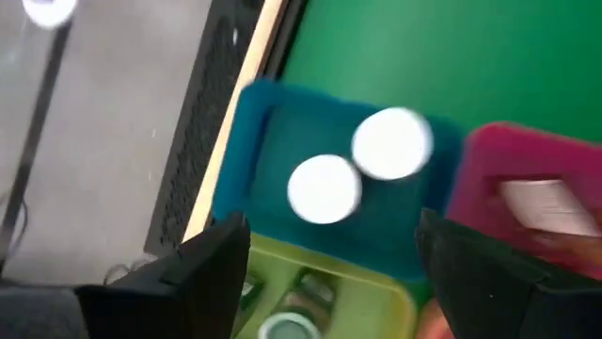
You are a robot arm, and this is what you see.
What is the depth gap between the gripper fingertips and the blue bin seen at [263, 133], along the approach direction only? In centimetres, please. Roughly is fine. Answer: approx. 20 centimetres
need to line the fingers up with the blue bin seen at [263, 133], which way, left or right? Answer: left
